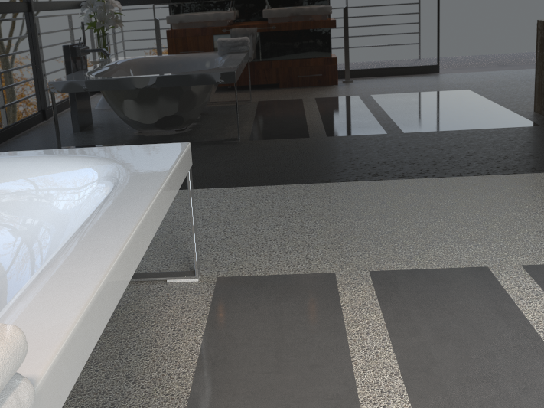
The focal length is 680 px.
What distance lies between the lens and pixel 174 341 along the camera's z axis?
6.77 ft

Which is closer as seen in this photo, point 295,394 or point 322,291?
point 295,394

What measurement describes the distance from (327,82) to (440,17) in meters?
0.64

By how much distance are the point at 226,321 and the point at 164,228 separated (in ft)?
3.27

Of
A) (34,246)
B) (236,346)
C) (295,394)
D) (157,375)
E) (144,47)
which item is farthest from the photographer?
(144,47)

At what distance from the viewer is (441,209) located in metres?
3.13

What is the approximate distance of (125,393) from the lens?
1811 mm

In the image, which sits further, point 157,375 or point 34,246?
point 34,246

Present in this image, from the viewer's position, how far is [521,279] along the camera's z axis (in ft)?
7.77

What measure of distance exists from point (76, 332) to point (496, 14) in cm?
294

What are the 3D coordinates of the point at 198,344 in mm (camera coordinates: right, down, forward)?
(-220, 416, 2045)

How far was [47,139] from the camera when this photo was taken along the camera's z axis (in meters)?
3.61

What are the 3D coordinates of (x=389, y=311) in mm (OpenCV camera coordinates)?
(370, 338, 2189)

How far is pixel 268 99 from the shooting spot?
11.6ft

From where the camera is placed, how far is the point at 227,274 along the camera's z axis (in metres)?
2.54

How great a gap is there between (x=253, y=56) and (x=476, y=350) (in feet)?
6.67

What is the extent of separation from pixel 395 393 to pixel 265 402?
33cm

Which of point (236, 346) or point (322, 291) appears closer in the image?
point (236, 346)

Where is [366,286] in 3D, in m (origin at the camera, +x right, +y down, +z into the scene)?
(0.33, 0.28, 2.37)

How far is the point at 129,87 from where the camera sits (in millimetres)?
3522

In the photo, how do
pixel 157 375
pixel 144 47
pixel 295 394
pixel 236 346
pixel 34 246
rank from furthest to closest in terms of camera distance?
pixel 144 47 → pixel 34 246 → pixel 236 346 → pixel 157 375 → pixel 295 394

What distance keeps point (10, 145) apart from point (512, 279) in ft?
8.63

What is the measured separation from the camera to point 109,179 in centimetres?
204
